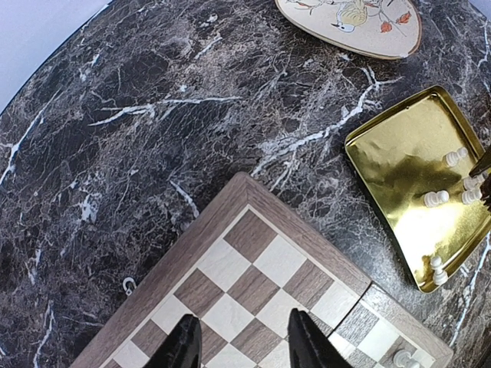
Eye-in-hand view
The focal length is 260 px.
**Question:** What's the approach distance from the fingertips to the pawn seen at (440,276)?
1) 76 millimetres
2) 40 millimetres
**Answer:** 1)

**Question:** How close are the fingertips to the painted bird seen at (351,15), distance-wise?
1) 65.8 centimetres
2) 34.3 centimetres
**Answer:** 2)

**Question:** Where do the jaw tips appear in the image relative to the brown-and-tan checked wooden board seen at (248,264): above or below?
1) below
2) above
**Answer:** 1)

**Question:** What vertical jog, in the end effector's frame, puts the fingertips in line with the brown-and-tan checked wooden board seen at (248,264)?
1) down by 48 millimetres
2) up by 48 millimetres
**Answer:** 1)

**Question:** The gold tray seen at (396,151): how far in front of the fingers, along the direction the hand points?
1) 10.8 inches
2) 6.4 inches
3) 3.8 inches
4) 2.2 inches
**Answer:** 2)

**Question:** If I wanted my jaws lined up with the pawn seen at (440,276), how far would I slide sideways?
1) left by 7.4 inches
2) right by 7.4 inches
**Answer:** 2)

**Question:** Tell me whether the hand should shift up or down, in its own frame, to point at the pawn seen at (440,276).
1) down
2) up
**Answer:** 1)

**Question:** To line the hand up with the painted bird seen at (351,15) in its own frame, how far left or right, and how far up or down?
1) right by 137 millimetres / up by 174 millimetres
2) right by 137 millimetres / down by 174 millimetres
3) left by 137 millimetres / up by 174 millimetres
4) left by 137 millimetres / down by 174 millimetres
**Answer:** 1)

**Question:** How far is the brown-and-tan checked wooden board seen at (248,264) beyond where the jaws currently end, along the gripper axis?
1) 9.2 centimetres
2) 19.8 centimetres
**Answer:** 1)

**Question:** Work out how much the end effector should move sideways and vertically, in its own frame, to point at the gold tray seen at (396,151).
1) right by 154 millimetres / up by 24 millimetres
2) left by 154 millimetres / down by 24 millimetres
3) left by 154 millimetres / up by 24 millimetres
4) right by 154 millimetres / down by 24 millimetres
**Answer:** 1)

